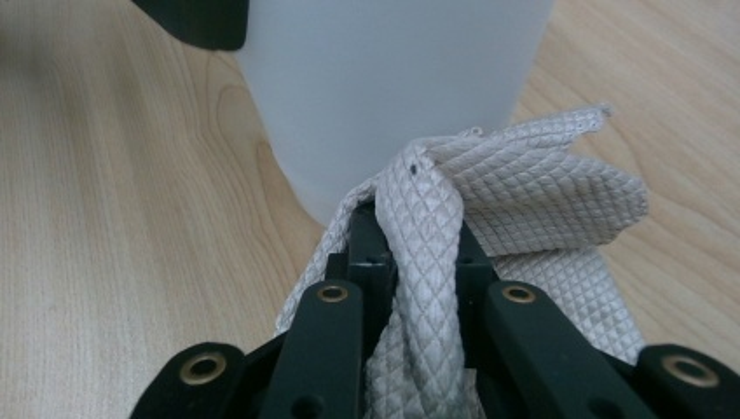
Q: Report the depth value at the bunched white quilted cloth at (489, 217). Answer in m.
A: The bunched white quilted cloth at (489, 217) sits about 0.098 metres away.
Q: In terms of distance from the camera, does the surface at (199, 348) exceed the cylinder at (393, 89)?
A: Nope
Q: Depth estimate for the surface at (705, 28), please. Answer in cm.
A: The surface at (705, 28) sits about 18.4 centimetres away.
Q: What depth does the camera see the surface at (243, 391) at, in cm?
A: 5.8 centimetres or so.
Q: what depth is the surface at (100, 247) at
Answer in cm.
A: It's about 14.8 centimetres away.
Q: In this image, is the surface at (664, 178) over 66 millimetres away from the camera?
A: Yep
